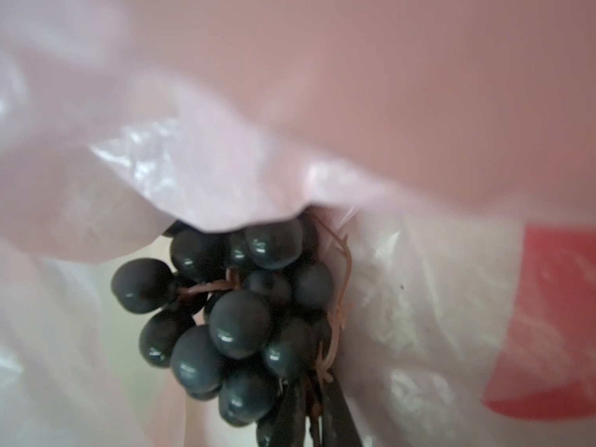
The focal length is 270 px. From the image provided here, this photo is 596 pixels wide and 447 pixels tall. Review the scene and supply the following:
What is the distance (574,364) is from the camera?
58 millimetres

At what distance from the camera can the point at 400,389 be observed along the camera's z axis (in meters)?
0.086

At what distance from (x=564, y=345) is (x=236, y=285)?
0.324 ft

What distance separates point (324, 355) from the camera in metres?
0.095

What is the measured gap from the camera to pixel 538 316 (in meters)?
0.063

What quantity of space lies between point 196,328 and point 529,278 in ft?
0.321

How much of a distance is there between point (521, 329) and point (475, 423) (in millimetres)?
29

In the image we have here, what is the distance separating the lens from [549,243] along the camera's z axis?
0.063 meters

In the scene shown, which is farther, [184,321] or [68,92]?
[184,321]

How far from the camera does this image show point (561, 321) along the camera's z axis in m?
0.060

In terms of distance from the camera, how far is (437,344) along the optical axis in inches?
3.12

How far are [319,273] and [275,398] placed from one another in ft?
0.135

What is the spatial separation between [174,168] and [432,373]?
3.49 inches

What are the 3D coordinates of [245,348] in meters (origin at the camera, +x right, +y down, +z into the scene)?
(-0.015, 0.035, 0.078)

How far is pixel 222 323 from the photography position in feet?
0.248

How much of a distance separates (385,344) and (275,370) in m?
0.039

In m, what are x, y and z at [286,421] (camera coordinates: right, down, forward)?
(-0.003, 0.048, 0.067)

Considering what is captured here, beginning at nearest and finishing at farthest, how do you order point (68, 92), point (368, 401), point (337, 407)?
point (68, 92)
point (337, 407)
point (368, 401)

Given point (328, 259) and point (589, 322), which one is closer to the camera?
point (589, 322)

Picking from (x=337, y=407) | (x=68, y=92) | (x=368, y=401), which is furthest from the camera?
(x=368, y=401)

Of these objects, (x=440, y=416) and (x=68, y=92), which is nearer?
(x=68, y=92)

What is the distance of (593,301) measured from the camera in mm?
57

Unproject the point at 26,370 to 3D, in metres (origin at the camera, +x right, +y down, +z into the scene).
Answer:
(-0.069, 0.035, 0.070)
